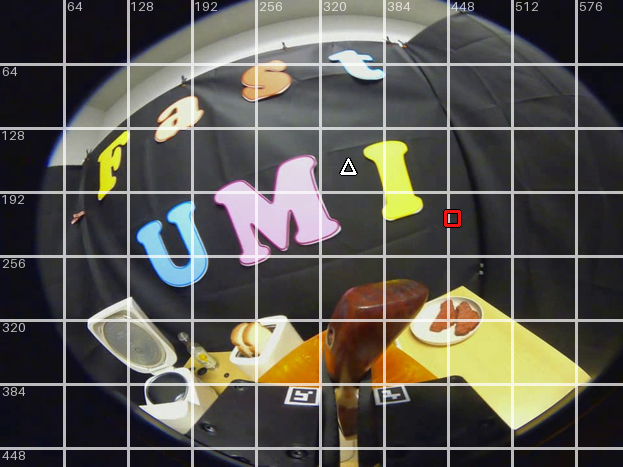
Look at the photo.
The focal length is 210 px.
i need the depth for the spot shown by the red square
65 centimeters
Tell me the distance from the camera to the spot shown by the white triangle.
63 centimeters
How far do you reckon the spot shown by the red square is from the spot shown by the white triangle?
44 centimeters
